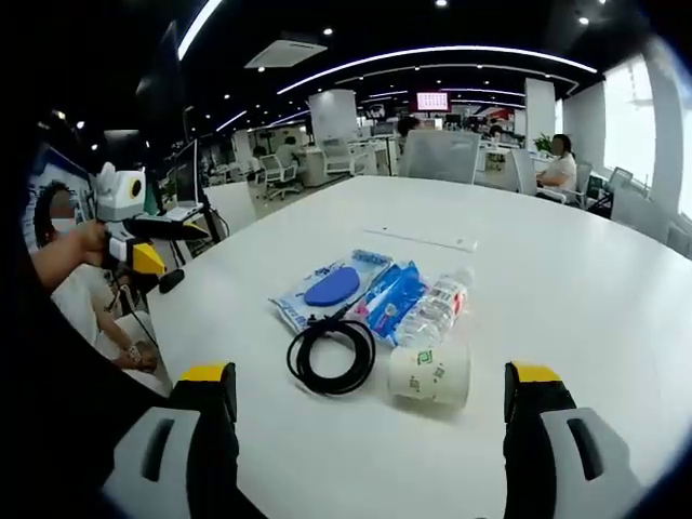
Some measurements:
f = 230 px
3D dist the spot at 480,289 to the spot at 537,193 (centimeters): 198
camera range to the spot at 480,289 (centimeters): 38
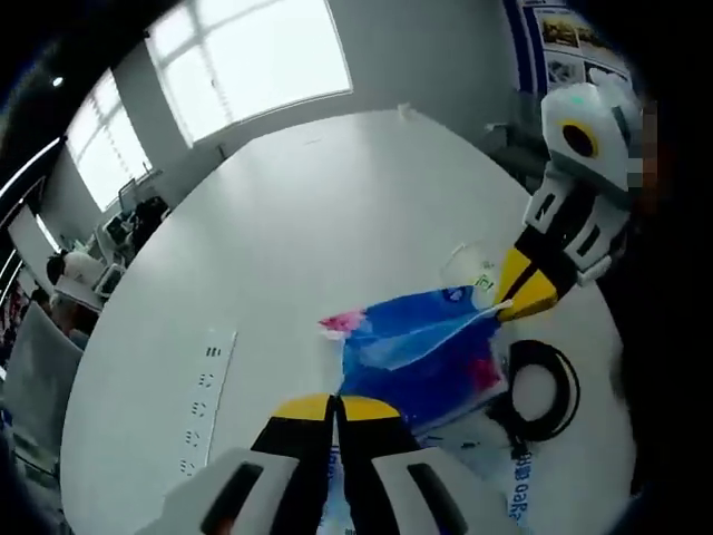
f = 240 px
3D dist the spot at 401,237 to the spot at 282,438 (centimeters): 27
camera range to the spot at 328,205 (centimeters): 37
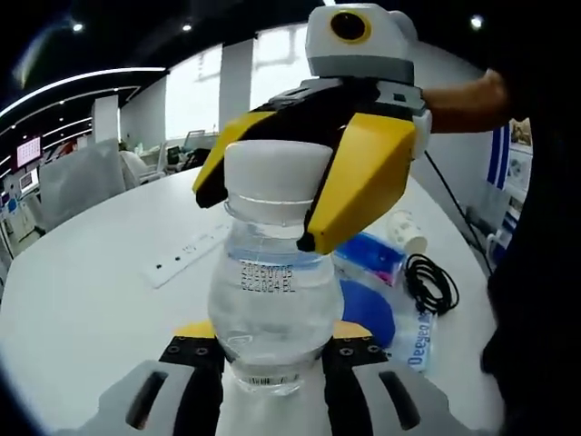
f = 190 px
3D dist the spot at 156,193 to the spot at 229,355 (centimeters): 68
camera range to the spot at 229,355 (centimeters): 7
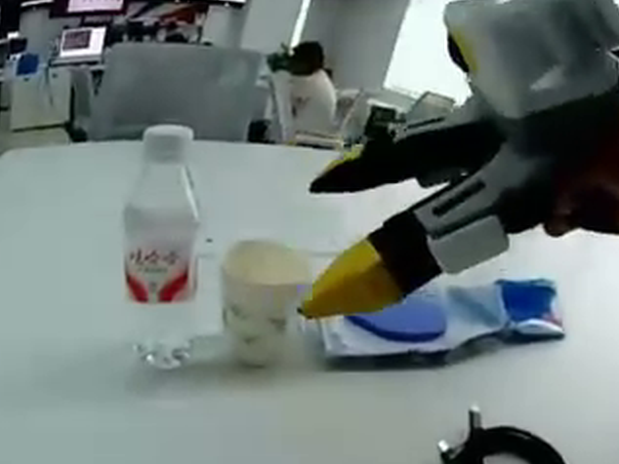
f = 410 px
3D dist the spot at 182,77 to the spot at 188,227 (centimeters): 99
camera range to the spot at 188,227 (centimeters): 28
